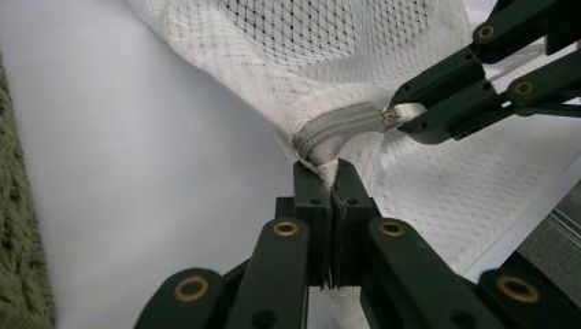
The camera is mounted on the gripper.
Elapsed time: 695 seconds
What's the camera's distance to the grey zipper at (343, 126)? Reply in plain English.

The grey zipper at (343, 126) has a depth from the camera of 0.097 metres.

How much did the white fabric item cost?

Can't tell from the photo

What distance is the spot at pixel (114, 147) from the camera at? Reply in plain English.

In this image, the depth of the spot at pixel (114, 147) is roughly 0.157 metres.

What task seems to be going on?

Working a bag's zipper

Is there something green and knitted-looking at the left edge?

Yes, a green textured item is at the left edge.

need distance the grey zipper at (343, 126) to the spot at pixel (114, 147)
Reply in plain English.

The straight-line distance between the grey zipper at (343, 126) and the spot at pixel (114, 147) is 0.126 metres.

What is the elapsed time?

The elapsed time is 695 seconds.

